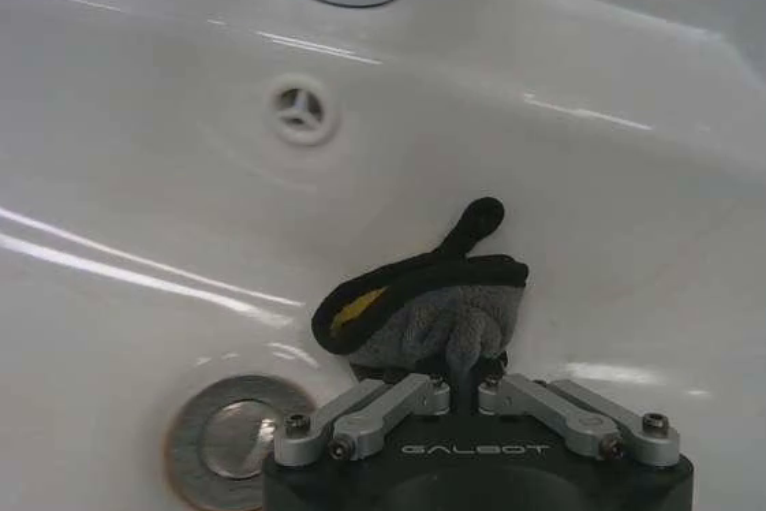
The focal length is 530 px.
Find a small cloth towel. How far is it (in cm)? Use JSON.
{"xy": [434, 313], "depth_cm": 19.5}
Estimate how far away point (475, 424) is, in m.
0.140
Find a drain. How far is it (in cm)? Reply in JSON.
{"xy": [220, 439], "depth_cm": 22.1}
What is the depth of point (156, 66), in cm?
20.4
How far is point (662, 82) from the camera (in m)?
0.222
